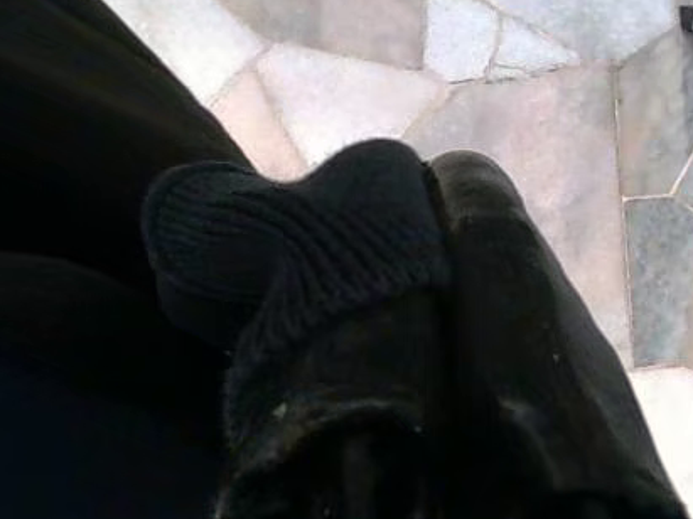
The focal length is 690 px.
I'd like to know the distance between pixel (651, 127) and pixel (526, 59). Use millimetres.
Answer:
152
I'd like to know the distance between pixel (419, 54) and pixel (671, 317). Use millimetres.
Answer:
380
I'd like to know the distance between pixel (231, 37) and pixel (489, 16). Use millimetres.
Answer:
275
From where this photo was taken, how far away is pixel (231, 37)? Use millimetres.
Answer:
725
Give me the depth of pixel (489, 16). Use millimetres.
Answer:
729
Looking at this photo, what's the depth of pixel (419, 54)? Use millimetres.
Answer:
722
